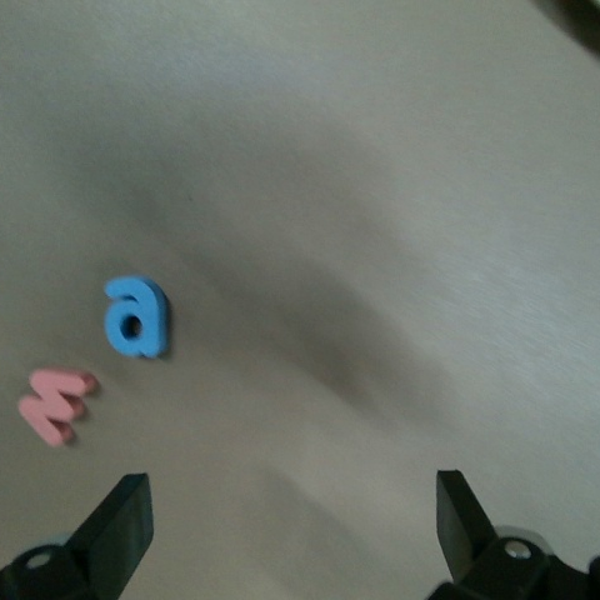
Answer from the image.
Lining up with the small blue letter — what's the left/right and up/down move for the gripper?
3 inches left, then 2 inches up
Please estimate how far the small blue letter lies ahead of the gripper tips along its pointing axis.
2 inches
